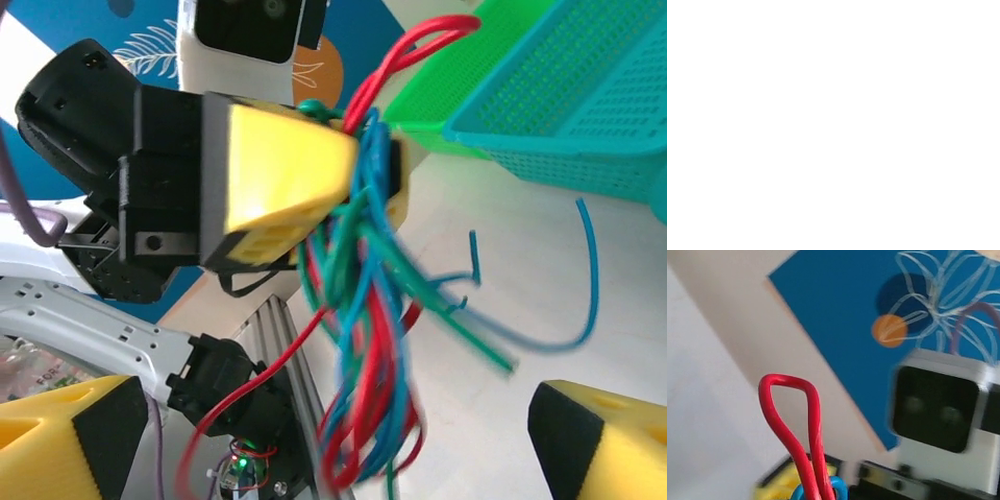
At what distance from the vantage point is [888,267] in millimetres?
682

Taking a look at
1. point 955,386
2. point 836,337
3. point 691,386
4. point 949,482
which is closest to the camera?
point 955,386

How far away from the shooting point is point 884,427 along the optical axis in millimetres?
715

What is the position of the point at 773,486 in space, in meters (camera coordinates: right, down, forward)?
(-0.029, 0.054, 0.176)

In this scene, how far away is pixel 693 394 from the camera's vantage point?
1.708ft

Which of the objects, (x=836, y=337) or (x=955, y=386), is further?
(x=836, y=337)

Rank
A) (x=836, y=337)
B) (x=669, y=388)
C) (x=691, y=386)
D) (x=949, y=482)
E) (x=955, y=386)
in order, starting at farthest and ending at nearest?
(x=836, y=337) > (x=691, y=386) > (x=669, y=388) > (x=949, y=482) > (x=955, y=386)

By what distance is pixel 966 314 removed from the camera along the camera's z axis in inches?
25.97

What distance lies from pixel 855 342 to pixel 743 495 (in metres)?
0.35

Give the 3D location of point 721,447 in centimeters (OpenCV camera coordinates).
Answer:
(-15.4, 10.0, 50.2)

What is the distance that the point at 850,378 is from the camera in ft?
2.36

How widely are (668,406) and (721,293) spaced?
1.184 feet

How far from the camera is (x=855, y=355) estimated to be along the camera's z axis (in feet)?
2.33

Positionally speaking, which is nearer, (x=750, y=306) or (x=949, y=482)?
(x=949, y=482)

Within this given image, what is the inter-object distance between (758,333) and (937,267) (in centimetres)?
35.8

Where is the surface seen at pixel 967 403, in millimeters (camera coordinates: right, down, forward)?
(60, 13, 170)

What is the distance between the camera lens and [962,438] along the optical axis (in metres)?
0.18

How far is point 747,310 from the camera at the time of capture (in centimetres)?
74.7

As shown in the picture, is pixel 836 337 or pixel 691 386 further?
pixel 836 337

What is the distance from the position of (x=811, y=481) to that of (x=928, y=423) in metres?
0.12

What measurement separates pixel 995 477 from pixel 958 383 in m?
0.06

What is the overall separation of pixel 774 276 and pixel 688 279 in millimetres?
192

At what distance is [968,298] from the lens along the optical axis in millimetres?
659
